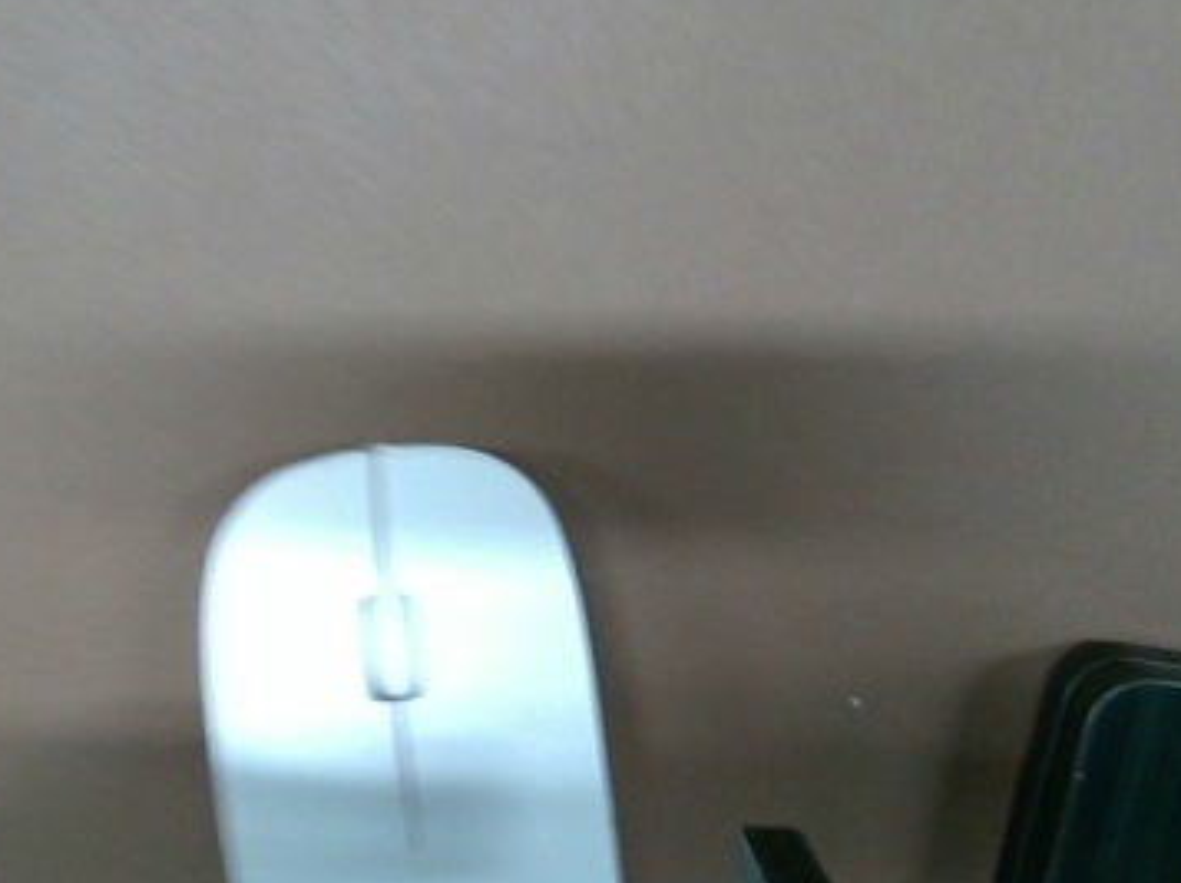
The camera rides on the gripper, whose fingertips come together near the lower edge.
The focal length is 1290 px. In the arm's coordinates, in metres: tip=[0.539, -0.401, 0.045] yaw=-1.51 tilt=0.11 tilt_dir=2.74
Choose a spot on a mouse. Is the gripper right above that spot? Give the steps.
Mouse: pixel (415, 775)
Where the gripper would land: (381, 747)
Offset right in the picture: about 0.005 m
Offset up in the picture: about -0.005 m
Picture right, in the arm's axes = (cos(yaw), sin(yaw)) = (cos(-1.51), sin(-1.51)) = (0.061, -0.998)
Picture up, in the arm's axes = (-sin(yaw), cos(yaw)) = (0.998, 0.061)
Move = offset right * picture right + offset up * picture up = 0.005 * (0.061, -0.998) + (-0.005) * (0.998, 0.061) = (-0.005, -0.005) m
Goal = tip + move = (0.539, -0.401) + (-0.005, -0.005) = (0.534, -0.406) m
Distance to move = sqrt((-0.005)^2 + (-0.005)^2) = 0.007 m
Lined up (within 0.02 m)? 0.007 < 0.02, so yes
